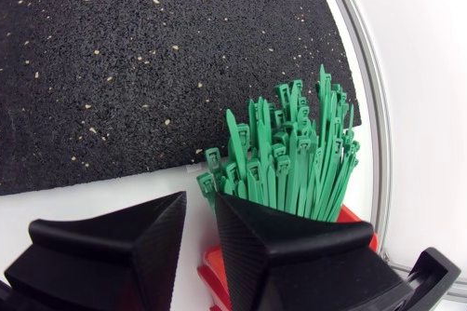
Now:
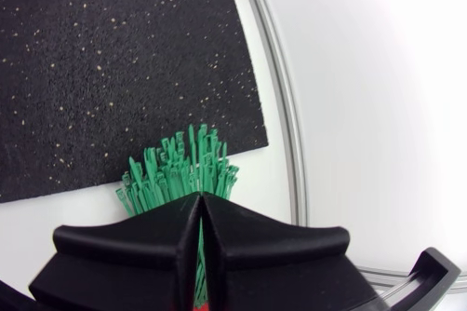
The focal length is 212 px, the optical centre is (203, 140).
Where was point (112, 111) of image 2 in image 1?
[176, 57]
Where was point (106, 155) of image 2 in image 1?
[167, 122]
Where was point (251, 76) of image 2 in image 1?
[338, 39]
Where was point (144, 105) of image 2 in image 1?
[224, 53]
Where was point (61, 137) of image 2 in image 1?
[94, 94]
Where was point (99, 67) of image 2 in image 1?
[155, 0]
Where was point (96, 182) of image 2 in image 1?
[149, 167]
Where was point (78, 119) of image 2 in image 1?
[123, 67]
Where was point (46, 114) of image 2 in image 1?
[73, 60]
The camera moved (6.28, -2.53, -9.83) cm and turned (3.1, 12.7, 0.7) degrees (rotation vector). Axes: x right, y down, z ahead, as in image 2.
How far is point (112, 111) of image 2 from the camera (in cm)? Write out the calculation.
Same point in image 1: (176, 57)
Lens distortion: too large to triangulate
Depth by eye ≈ 27.7 cm
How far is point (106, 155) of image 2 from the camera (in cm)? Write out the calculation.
Same point in image 1: (167, 122)
Lens distortion: too large to triangulate
Depth by eye ≈ 26.8 cm
